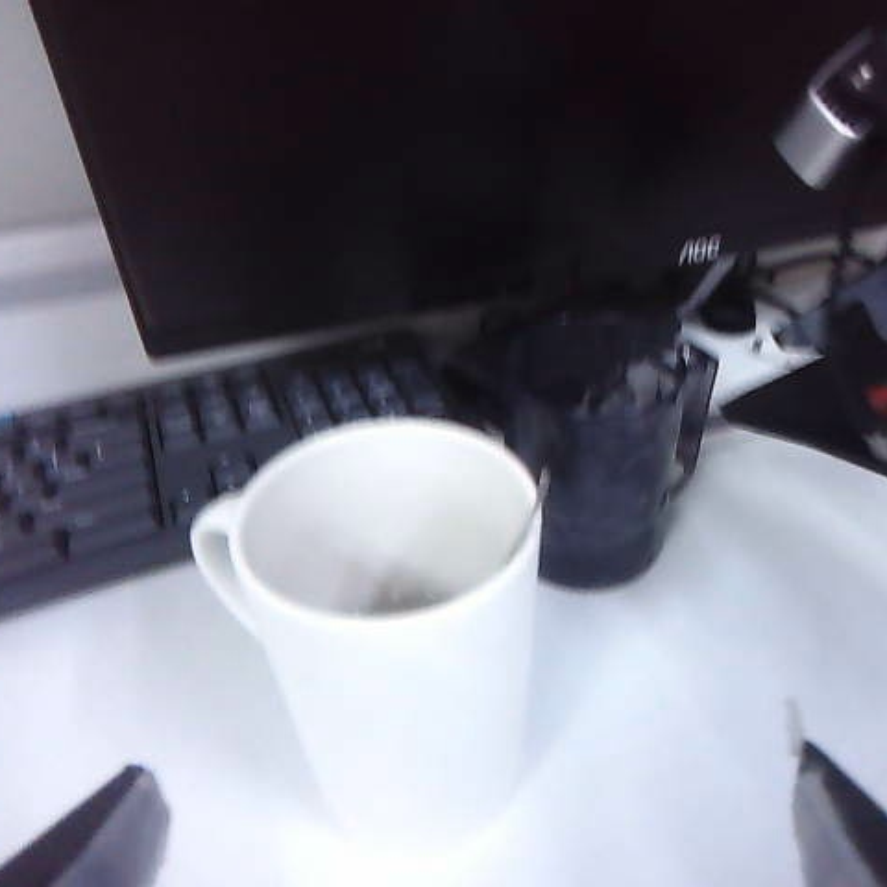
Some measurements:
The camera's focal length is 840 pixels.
- Should a planner that only sees the left half of the picture be able to grasp the keyboard at pixel (x=69, y=498)?
- Yes.
- The keyboard at pixel (x=69, y=498) should sit in the middle of the final image. Adding canvas is not allowed, only trimming: which side, right or left?
- Right.
- From the wrist camera's view, which side of the white cup at pixel (x=374, y=555) faces toward the gripper: left or right?
- Right.
